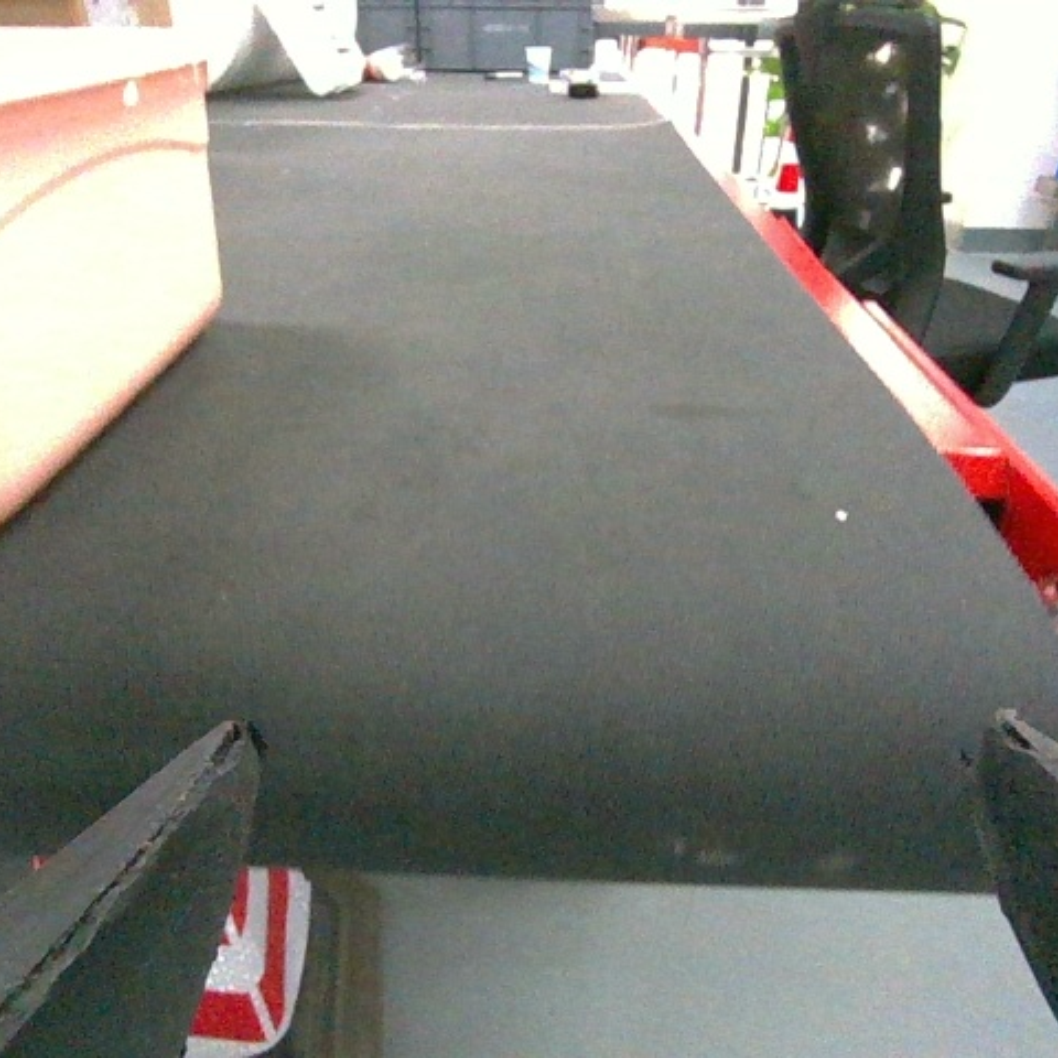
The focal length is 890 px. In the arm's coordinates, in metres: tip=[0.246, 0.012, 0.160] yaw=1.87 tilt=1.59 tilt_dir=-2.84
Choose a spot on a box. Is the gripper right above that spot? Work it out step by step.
Box: at (14, 265)
Spot straight below the gripper: below the picture
Offset right in the picture ≈ -0.181 m
Offset up in the picture ≈ 0.213 m
Picture right, in the arm's axes = (cos(yaw), sin(yaw)) = (cos(1.87), sin(1.87)) = (-0.295, 0.956)
Picture up, in the arm's axes = (-sin(yaw), cos(yaw)) = (-0.956, -0.295)
Move = offset right × picture right + offset up × picture up = -0.181 × (-0.295, 0.956) + 0.213 × (-0.956, -0.295) = (-0.150, -0.236) m
Target = tip + move = (0.246, 0.012) + (-0.150, -0.236) = (0.096, -0.224) m
Distance to move = √((-0.150)² + (-0.236)²) = 0.280 m
Lined up (within 0.02 m)? 0.280 ≥ 0.02, so no
